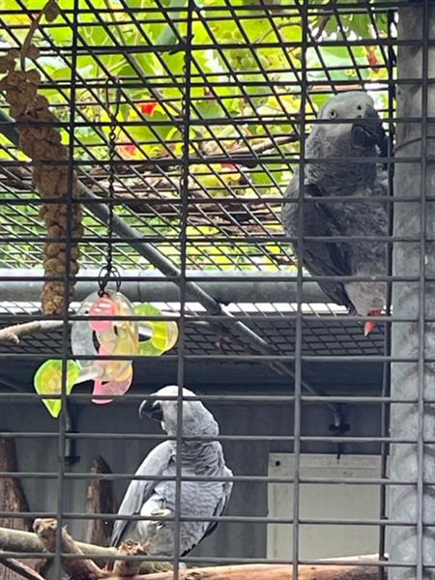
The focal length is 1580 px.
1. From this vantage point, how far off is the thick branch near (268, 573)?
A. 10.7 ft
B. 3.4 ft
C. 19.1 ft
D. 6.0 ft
D. 6.0 ft
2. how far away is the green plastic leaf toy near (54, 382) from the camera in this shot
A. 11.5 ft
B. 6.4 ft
B. 6.4 ft
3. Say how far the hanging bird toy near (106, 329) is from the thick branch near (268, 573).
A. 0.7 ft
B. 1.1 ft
B. 1.1 ft
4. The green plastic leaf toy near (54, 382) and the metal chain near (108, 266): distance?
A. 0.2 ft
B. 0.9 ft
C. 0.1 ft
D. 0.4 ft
B. 0.9 ft
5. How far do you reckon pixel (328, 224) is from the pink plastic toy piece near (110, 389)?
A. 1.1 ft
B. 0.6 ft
A. 1.1 ft
